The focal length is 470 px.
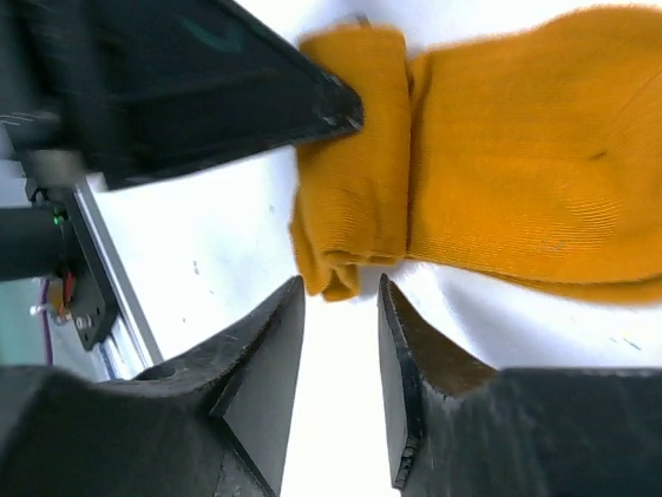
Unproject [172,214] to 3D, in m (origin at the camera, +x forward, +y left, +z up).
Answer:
(0.308, 0.103, 0.023)

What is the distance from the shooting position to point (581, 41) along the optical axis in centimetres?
12.2

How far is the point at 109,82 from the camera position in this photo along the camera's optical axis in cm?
12.3

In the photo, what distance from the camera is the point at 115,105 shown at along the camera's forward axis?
0.123m

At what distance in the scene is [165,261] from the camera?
0.322m

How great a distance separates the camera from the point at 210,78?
0.137 metres

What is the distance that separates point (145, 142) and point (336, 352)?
4.99 inches

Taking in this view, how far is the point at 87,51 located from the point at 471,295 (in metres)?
0.138

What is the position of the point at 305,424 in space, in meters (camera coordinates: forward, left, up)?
(0.238, 0.013, -0.089)

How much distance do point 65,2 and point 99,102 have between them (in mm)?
23

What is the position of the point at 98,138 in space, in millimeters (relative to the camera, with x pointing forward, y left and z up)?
(123, 60, 29)

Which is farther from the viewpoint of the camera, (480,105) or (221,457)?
(480,105)

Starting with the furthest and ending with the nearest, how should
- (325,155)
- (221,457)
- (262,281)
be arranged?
(262,281) > (325,155) > (221,457)

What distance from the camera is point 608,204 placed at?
0.407ft

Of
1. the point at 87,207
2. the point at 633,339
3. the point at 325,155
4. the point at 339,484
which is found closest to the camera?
the point at 633,339

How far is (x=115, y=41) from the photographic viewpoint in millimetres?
123

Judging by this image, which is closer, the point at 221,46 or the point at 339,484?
the point at 221,46

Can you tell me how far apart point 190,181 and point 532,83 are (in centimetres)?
21.5

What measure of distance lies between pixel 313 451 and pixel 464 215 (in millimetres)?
149

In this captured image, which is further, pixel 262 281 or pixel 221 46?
pixel 262 281

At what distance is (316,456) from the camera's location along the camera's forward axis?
234mm

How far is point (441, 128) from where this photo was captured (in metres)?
0.158

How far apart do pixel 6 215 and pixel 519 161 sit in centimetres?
40.2
